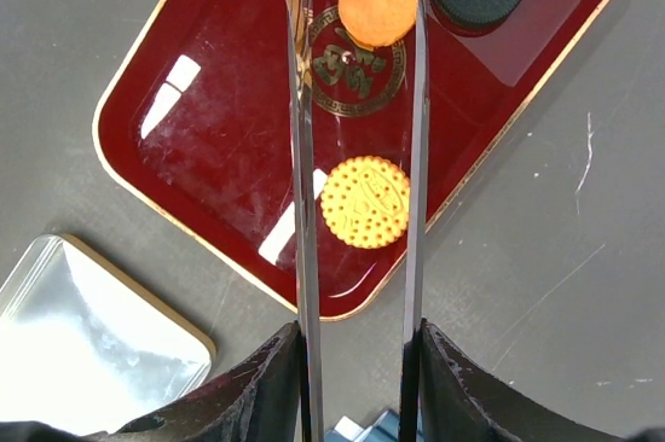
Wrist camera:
The orange cookie at (365, 195) is approximately 44 millimeters in width.
The distance of the red tray at (191, 128) from the orange cookie at (365, 195) is about 100 millimeters.
